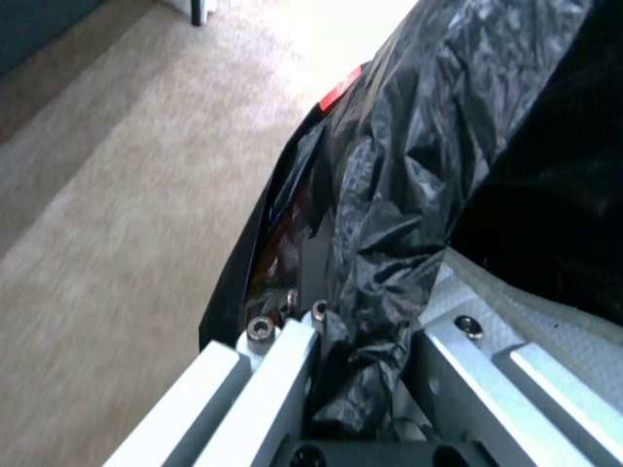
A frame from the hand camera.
Distance, the surface at column 161, row 316 to the surface at column 586, row 429?
Options: 204.8 cm | 49.7 cm | 415.9 cm | 100.8 cm
49.7 cm
Which one is farther, camera-wise: the surface at column 586, row 429 or the surface at column 241, row 161?
Options: the surface at column 241, row 161 | the surface at column 586, row 429
the surface at column 241, row 161
Judging from the image, how far is the surface at column 170, row 23 from the surface at column 163, row 224?
Options: 49.2 cm | 33.4 cm
49.2 cm
Which would the camera see as farther away: the surface at column 223, row 89 or the surface at column 161, row 316?
Options: the surface at column 223, row 89 | the surface at column 161, row 316
the surface at column 223, row 89
Distance of the surface at column 170, row 23 from the lens?
Options: 81.4 cm | 42.1 cm
81.4 cm
